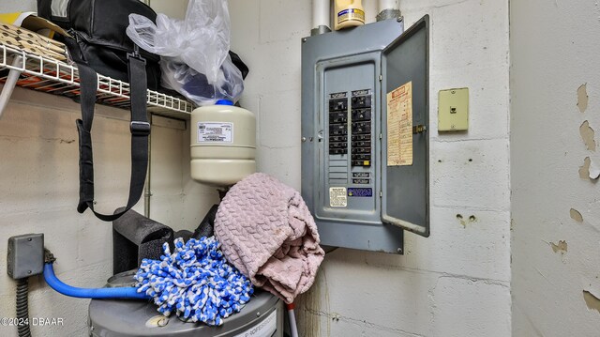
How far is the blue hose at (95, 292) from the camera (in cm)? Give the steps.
Endpoints: (43, 267), (148, 298)
Real size ≈ 26.9 cm
Size in the image = √((148 - 43)² + (298 - 267)²) = 109 px
Focal length ≈ 260 px
Distance from the camera = focal length × real size / size in the image = 260 × 26.9 / 109 = 64.2 cm
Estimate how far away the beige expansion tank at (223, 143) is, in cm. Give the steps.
Endpoints: (224, 100), (224, 186)
Real size ≈ 29.2 cm
Size in the image = 186 - 100 = 86 px
Distance from the camera = focal length × real size / size in the image = 260 × 29.2 / 86 = 88.3 cm
